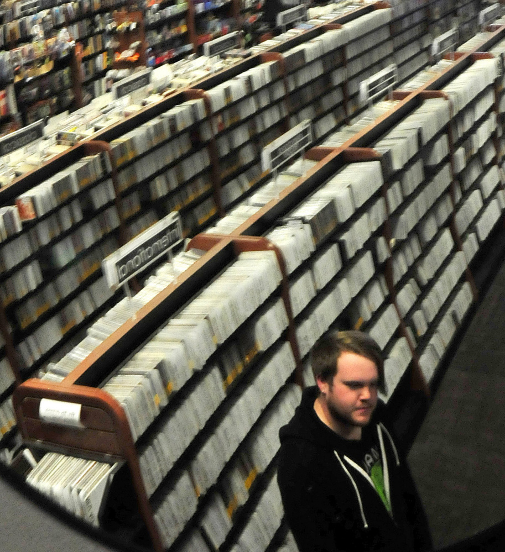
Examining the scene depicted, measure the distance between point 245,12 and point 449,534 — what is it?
389 inches

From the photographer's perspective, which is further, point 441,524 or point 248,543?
point 441,524

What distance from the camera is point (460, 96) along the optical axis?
17.9 ft

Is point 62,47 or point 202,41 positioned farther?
point 202,41

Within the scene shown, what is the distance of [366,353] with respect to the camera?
2.14 meters

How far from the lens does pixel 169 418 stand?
2.57m

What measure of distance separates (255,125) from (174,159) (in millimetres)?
1286

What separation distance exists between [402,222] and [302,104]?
319 cm

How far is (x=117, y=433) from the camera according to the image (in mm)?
2262

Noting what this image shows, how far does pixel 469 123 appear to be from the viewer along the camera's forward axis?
5848mm

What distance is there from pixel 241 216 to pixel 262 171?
10.3 ft

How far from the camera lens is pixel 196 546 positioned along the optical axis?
2.65 metres

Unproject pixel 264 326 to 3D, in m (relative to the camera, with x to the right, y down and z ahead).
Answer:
(0.05, 0.22, 3.11)

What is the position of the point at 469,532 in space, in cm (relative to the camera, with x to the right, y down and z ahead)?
(104, 123, 344)

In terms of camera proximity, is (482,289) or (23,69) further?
(23,69)

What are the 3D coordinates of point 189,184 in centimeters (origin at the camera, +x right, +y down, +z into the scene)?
(-50, -73, 576)

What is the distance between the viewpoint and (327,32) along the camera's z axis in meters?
7.90

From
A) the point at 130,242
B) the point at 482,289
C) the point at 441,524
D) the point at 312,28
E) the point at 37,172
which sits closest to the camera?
the point at 130,242

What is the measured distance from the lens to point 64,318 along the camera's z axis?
4.39m

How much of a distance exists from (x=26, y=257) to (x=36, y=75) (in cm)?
494

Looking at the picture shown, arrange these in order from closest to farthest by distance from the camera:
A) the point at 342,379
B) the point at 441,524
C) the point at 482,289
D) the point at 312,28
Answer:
the point at 342,379, the point at 441,524, the point at 482,289, the point at 312,28

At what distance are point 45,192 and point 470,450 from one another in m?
2.85

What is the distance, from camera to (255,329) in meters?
3.07
